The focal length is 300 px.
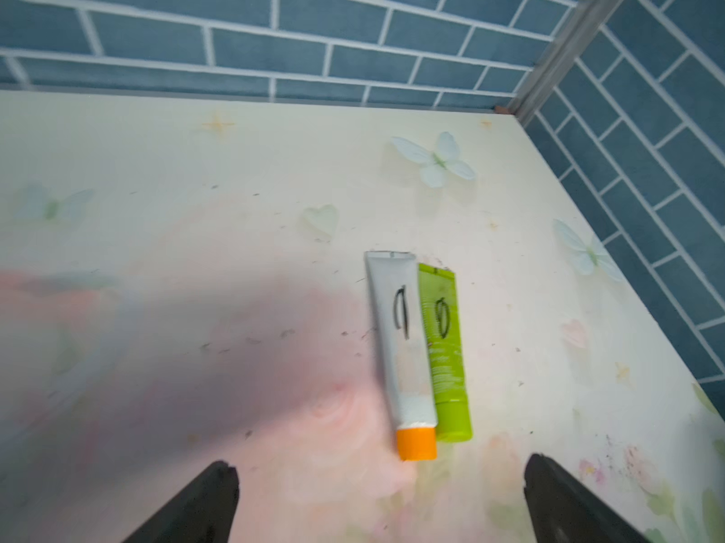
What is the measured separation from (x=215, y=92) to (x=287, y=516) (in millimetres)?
379

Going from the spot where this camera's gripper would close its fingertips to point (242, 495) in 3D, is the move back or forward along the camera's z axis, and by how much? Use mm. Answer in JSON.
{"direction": "forward", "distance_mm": 89}

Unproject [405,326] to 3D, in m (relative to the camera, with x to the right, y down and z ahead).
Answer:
(0.035, 0.042, 0.242)

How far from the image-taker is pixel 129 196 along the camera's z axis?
25.5cm

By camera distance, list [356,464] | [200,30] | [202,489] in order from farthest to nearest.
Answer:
[200,30]
[356,464]
[202,489]

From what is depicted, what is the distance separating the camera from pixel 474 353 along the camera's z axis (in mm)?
274

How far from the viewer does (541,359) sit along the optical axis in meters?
0.292

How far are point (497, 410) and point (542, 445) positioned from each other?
4.8cm

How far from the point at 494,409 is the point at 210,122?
0.362 metres

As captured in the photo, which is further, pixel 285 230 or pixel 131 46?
pixel 131 46

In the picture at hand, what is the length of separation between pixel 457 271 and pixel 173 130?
0.969 feet

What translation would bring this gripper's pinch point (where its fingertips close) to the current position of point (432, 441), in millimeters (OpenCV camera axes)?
(42, 54, 109)

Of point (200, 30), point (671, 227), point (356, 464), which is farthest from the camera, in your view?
point (671, 227)

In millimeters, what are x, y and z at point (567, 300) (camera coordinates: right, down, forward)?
(242, 33, 342)

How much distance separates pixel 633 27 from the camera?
39.1 cm

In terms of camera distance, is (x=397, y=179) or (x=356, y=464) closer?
(x=356, y=464)

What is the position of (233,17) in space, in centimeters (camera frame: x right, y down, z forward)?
(-12.1, -22.5, 31.1)

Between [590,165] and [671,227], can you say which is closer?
[671,227]

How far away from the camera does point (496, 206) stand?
0.381 metres

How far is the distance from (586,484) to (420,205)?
0.955 feet

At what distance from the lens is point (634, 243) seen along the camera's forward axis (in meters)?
0.425

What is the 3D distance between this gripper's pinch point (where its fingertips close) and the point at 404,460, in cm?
12.9

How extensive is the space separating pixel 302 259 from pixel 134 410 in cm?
14.6

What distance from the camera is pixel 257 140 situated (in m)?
0.318

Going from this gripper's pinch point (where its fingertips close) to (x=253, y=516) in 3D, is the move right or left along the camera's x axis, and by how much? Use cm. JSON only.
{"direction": "left", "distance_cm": 7.1}

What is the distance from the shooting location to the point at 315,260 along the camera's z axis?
27.1 cm

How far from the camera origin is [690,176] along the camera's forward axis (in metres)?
0.362
